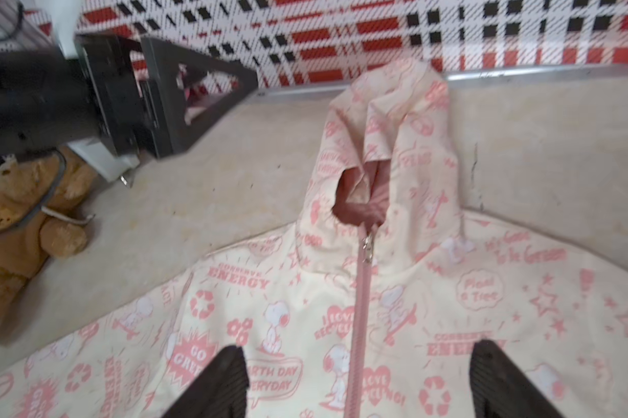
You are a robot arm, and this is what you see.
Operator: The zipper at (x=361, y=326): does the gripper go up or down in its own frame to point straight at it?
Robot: down
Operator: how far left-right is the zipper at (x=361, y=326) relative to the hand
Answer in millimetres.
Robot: right by 7 mm
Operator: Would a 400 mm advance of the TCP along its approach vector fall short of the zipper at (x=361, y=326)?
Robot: nope
